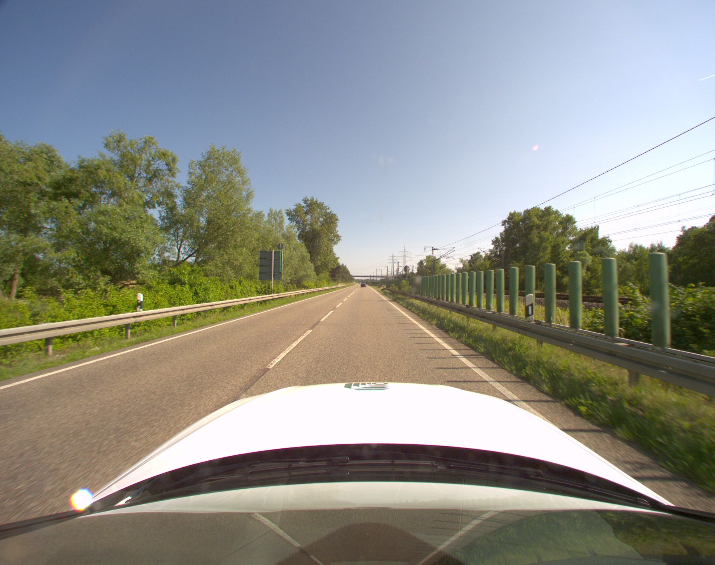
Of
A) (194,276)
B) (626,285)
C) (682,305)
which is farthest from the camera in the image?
(626,285)

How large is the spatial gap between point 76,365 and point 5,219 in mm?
18430

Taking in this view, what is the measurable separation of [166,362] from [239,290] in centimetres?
1421

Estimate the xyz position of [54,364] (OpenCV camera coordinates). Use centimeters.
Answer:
(-604, 161, 525)

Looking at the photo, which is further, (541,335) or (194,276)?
(194,276)

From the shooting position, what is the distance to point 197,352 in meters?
5.99

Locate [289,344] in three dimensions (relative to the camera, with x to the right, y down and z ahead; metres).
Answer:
(-1.81, 1.56, 6.62)

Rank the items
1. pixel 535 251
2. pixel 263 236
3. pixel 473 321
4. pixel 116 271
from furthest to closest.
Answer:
pixel 535 251 → pixel 263 236 → pixel 116 271 → pixel 473 321

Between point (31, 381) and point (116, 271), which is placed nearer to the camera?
point (31, 381)

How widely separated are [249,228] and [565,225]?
85.0 meters

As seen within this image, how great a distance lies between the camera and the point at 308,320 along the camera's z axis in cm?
1112

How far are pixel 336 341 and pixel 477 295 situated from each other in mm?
5005

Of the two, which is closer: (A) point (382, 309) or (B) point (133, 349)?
(B) point (133, 349)

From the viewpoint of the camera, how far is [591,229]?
6245 cm

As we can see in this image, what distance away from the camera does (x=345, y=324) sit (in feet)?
32.0

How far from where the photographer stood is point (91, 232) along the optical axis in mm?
15009

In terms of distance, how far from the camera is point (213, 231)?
1962 cm

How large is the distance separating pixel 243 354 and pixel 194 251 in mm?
17239

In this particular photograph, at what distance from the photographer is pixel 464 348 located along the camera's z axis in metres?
6.16

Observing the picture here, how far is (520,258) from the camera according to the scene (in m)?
71.8

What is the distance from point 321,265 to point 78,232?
5057 centimetres

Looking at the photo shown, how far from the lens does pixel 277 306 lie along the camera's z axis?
706 inches

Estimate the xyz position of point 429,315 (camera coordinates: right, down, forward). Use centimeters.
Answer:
(276, 142, 1106)
